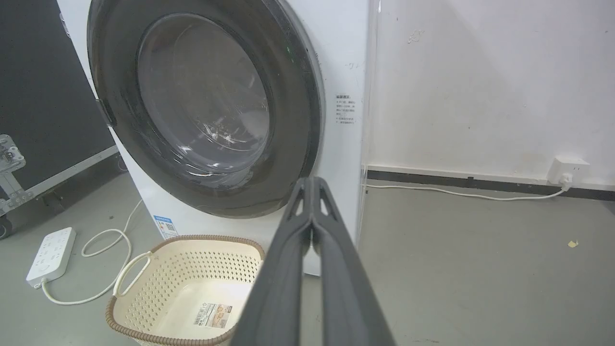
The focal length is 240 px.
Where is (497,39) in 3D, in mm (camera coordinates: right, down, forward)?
(579, -400, 686)

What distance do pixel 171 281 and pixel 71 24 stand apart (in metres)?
0.630

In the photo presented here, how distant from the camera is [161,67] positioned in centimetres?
47.3

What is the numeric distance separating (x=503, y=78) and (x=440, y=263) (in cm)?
61.7

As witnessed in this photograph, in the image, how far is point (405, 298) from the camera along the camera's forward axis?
0.585 meters

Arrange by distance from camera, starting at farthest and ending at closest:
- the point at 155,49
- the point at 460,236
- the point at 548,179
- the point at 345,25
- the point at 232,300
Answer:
the point at 548,179, the point at 460,236, the point at 232,300, the point at 155,49, the point at 345,25

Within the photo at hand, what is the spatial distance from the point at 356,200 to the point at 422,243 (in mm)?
410

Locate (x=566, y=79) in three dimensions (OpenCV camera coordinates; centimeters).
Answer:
(80.8, -28.7, 68.1)

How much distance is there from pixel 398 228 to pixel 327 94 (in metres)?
0.588

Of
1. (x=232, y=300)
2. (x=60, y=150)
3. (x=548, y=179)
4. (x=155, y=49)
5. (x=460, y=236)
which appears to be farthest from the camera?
(x=60, y=150)

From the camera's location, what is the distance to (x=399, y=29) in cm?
74.6

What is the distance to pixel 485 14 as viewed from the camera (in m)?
0.665

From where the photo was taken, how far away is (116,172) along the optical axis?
4.255 ft

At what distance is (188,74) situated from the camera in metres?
0.471

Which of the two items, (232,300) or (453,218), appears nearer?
(232,300)

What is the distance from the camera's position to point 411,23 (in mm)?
728

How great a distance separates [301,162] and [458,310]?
0.529 m

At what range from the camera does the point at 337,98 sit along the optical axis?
0.370m

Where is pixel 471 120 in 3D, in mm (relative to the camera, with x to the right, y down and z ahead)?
(579, -177, 811)

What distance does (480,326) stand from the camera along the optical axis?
0.510 metres

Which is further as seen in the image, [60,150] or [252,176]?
[60,150]

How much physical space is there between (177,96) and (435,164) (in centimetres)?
90.3

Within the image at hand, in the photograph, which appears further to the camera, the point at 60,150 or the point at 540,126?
the point at 60,150
